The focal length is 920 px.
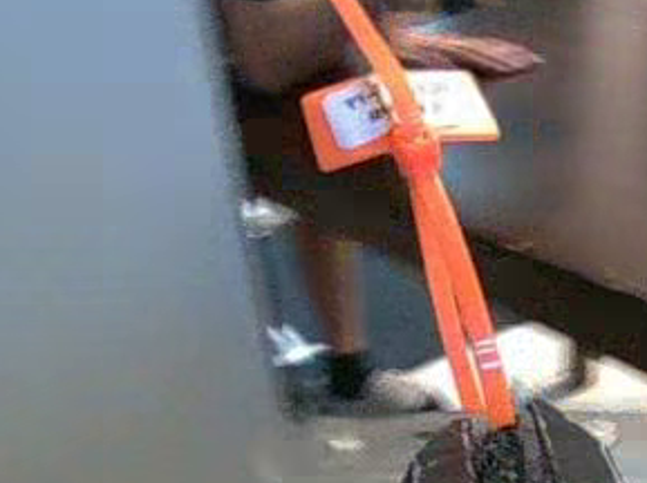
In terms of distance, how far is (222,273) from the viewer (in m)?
0.837

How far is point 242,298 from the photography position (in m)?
0.852

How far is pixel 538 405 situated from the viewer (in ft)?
0.324

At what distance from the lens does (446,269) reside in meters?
0.118

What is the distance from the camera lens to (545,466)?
8.9cm

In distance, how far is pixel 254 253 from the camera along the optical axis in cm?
84.7

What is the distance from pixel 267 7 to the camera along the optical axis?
922 millimetres

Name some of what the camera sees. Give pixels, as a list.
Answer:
- orange zip tie [430,233]
- small orange tag [397,108]

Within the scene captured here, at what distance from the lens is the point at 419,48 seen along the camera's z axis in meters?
0.910
